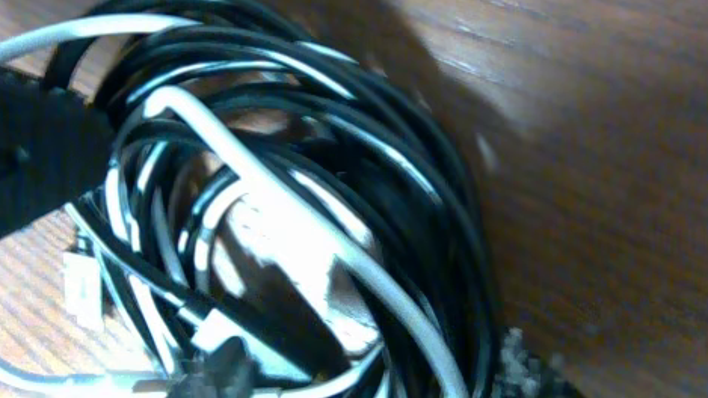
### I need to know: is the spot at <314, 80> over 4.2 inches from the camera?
nope

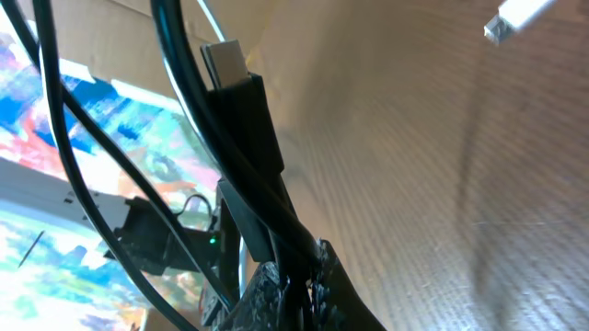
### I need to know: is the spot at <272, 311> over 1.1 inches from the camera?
yep

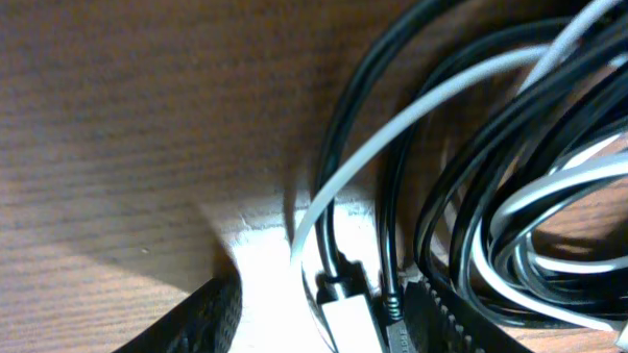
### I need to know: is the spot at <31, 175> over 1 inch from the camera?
yep

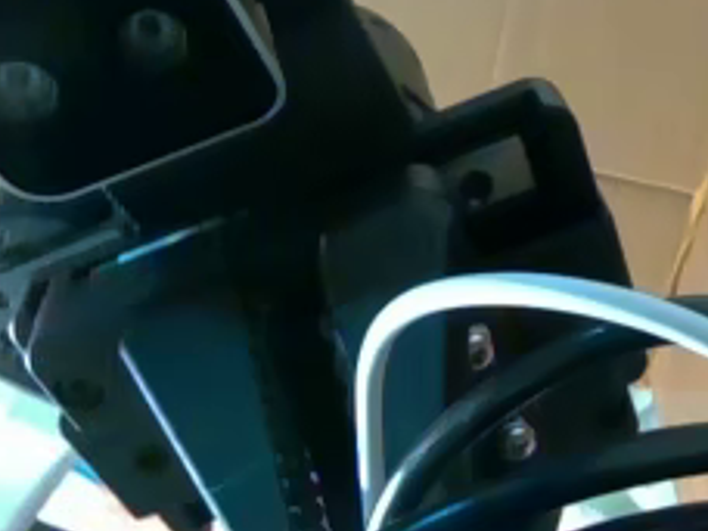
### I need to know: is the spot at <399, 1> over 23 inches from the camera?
yep

